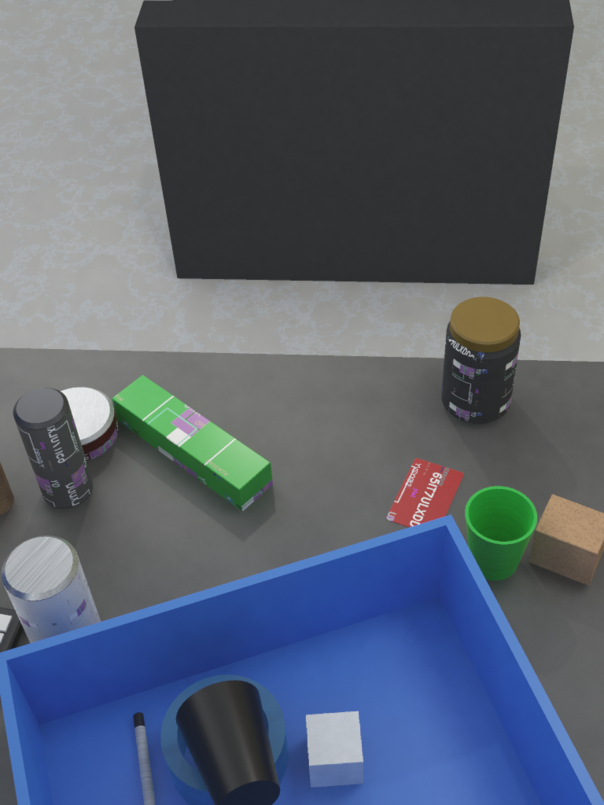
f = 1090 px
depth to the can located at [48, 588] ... 91 centimeters
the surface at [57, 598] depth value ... 92 centimeters
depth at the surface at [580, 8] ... 347 centimeters
